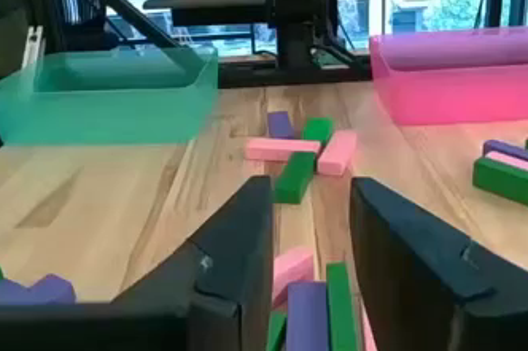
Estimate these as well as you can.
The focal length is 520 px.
Distance from the fingertips to the pink block at 334,161: 15 inches.
Relative to the gripper, the small green block at 345,348 is on the right.
The purple block at 310,320 sits 9 inches from the gripper's fingertips.
For the fingertips to be even with the small green block at 345,348, the arm must advance 4 inches.
The tool-frame vertical offset from the gripper line to the small green block at 345,348 comes out to 6 inches down.
